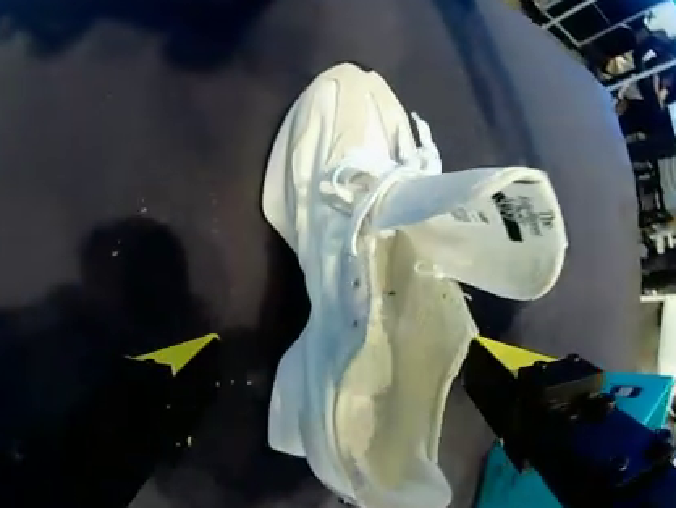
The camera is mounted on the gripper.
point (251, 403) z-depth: 8.5 in
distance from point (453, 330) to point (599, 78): 155.9 in
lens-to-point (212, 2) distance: 8.3 in
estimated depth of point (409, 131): 8.5 in
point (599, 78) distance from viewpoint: 96.4 in
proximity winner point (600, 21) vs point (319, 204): Point (319, 204)
